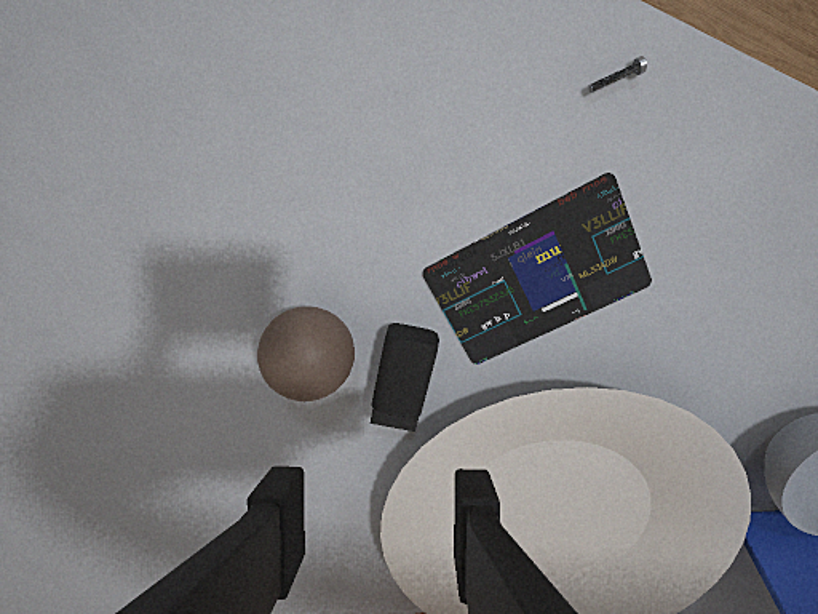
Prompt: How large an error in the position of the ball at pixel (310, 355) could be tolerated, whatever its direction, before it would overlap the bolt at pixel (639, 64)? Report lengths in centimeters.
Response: 13 centimeters

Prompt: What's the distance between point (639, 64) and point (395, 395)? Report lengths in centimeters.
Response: 16 centimeters

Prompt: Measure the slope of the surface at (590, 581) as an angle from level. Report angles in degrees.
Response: 21 degrees

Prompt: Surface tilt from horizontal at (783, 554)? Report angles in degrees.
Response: 65 degrees

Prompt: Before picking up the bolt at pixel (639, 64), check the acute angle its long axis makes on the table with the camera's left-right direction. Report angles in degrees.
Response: 24 degrees

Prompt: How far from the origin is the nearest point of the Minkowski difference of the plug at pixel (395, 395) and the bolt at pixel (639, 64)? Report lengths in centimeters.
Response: 11 centimeters

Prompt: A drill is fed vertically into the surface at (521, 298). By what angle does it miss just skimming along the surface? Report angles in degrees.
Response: 90 degrees

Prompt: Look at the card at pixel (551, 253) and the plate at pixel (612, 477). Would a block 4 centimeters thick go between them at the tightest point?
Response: no

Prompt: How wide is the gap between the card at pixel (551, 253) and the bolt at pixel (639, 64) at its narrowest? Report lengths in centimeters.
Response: 3 centimeters

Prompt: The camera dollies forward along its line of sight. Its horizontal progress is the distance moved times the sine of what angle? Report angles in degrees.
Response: 22 degrees

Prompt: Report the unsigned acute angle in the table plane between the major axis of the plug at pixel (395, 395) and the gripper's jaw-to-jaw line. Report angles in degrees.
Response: 78 degrees

